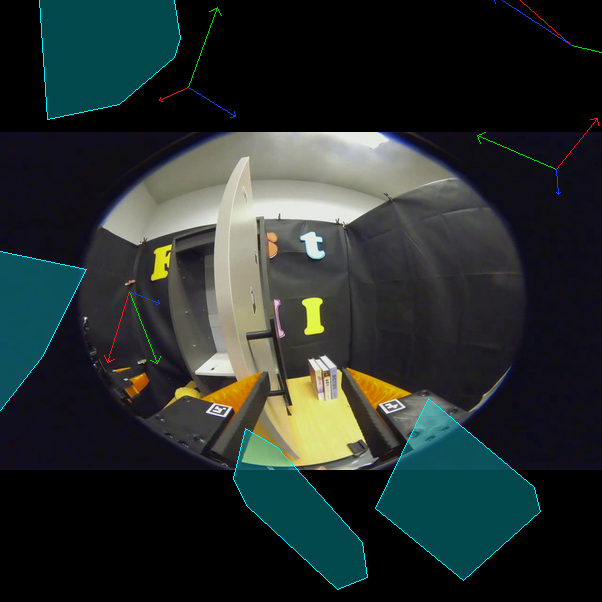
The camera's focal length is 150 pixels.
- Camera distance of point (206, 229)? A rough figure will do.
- ~17 inches.
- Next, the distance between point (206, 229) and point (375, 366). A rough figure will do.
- ~52 inches.
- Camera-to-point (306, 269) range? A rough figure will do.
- ~43 inches.
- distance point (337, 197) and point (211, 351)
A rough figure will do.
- ~76 inches.
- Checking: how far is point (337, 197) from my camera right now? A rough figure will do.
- ~49 inches.
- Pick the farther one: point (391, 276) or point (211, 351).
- Point (391, 276).
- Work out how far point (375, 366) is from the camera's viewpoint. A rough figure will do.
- ~36 inches.
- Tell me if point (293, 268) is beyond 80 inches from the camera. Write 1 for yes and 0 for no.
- 0
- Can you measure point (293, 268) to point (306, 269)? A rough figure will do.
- ~4 inches.
